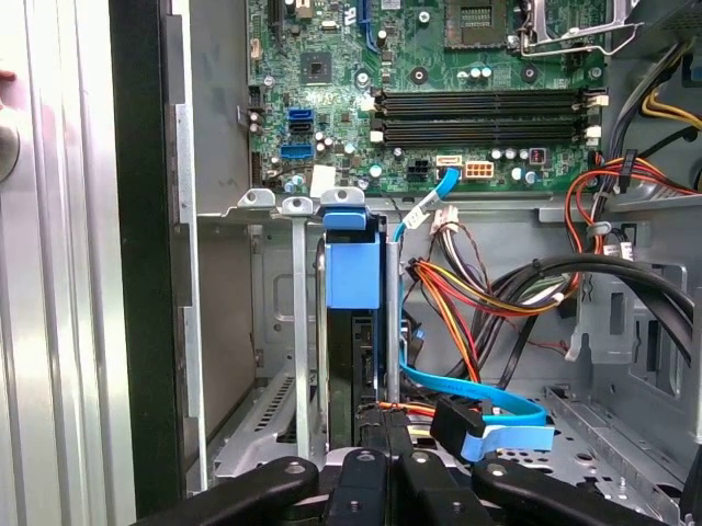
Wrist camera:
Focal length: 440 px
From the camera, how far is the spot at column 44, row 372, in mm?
350 mm
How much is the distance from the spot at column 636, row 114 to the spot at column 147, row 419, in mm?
350 mm
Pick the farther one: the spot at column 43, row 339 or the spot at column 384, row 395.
The spot at column 43, row 339
